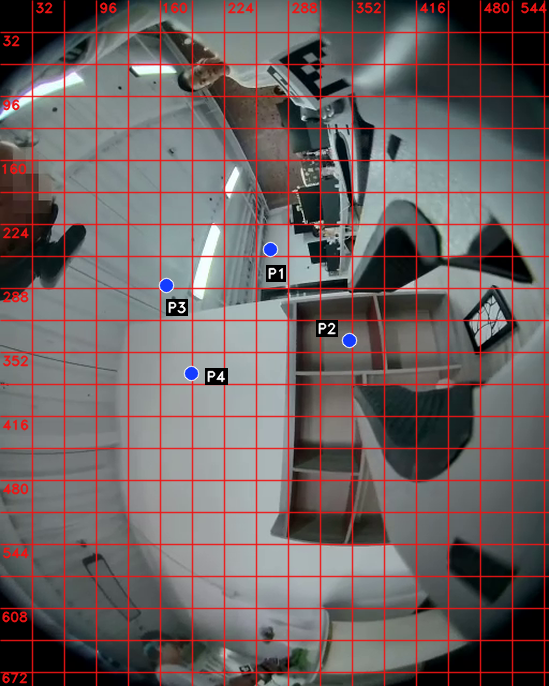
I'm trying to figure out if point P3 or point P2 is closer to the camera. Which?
point P2
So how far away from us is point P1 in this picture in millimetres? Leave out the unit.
4386
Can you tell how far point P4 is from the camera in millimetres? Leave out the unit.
809
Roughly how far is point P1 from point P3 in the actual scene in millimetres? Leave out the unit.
3556
